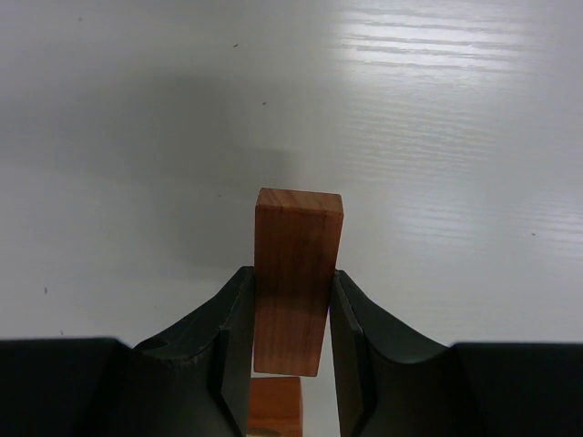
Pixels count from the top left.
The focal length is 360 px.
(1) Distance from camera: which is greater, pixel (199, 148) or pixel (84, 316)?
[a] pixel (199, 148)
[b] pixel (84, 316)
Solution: [b]
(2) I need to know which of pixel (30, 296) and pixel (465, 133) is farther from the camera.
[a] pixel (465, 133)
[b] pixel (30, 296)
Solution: [b]
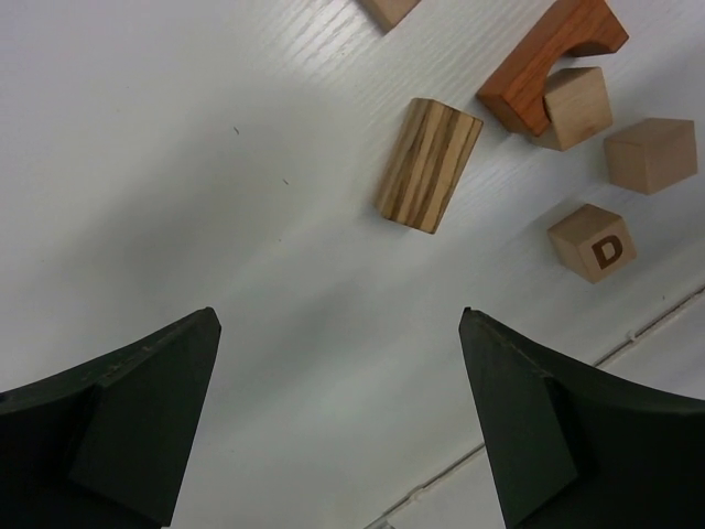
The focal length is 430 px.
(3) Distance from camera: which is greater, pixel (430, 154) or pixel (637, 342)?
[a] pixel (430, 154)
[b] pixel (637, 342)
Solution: [b]
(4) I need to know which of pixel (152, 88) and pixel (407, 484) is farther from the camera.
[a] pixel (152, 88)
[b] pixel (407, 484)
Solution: [b]
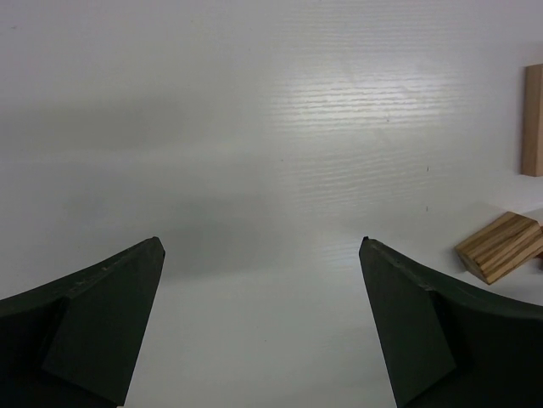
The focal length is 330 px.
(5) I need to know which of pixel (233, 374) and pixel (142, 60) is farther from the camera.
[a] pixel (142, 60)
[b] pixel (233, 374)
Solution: [b]
